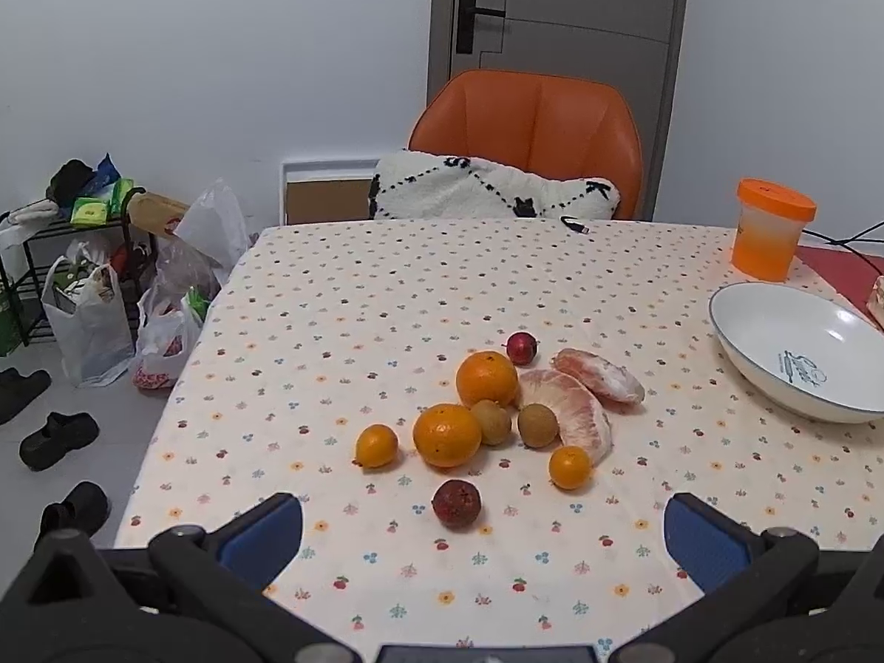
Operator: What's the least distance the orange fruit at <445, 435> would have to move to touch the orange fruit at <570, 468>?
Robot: 4.2 centimeters.
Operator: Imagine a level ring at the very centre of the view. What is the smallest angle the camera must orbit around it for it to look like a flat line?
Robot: 32°.
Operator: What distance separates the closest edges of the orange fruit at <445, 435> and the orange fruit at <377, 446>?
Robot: 1.2 centimeters.
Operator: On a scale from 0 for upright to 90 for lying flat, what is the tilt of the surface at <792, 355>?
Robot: 88°.
